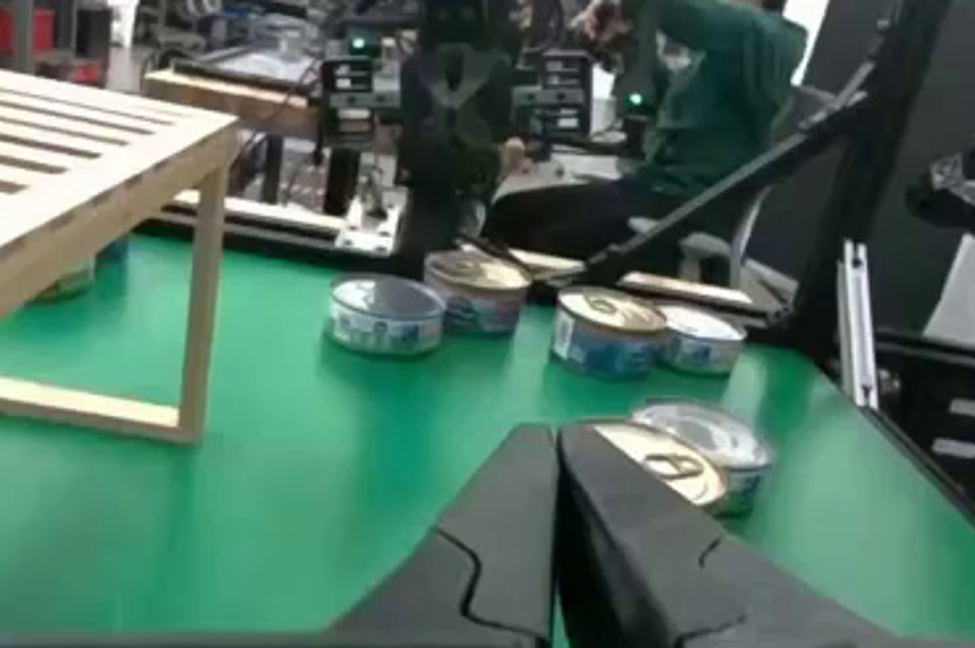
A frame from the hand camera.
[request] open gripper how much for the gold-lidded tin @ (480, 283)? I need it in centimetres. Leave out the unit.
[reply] 7.1
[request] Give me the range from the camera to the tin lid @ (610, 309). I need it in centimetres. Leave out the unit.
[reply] 67.3
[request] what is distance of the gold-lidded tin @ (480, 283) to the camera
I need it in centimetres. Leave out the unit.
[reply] 67.2
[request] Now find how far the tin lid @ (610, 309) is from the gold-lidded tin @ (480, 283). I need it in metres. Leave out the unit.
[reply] 0.104
